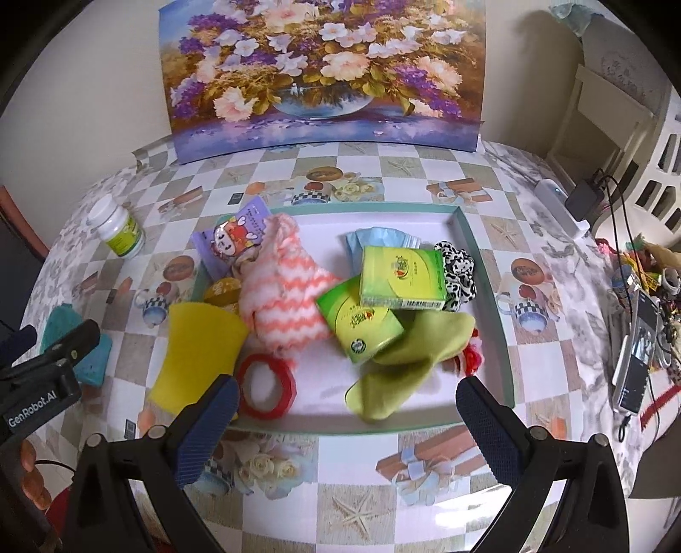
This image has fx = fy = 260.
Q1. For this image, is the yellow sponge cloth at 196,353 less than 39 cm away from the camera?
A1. Yes.

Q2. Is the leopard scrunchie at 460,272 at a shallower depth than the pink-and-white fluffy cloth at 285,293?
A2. No.

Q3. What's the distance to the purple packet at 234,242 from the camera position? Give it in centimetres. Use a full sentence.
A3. The purple packet at 234,242 is at a depth of 25 cm.

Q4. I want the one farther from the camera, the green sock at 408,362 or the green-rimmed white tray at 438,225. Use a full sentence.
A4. Checking the green sock at 408,362 against the green-rimmed white tray at 438,225, the farther from the camera turns out to be the green-rimmed white tray.

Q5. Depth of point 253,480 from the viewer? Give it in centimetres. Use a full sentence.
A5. The distance from the camera to point 253,480 is 18 cm.

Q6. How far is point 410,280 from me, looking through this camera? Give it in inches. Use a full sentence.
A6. Point 410,280 sits 7 in from the camera.

